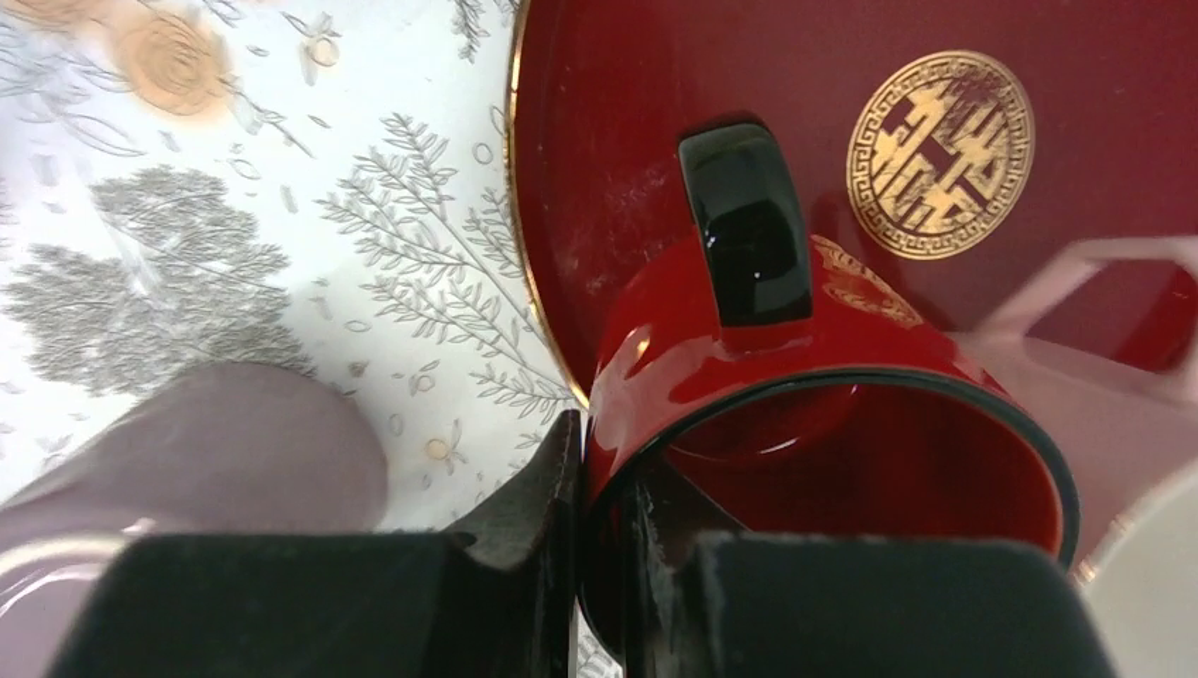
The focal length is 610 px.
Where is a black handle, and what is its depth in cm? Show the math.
Pixel: (745, 240)
Endpoints: (724, 127), (776, 323)
Size in the image = sqrt((776 - 724)**2 + (323 - 127)**2) = 203 px
True size ~ 3.5 cm
Depth = focal length * true size / size in the image = 610 * 3.5 / 203 = 10.5 cm
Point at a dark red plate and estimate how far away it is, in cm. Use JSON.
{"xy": [989, 85], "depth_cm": 20.8}
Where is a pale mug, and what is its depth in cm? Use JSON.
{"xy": [1116, 410], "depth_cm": 14.6}
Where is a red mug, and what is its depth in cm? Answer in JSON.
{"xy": [791, 383], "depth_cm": 9.5}
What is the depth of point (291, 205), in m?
0.196
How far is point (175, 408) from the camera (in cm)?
17.9
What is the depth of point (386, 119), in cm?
19.2
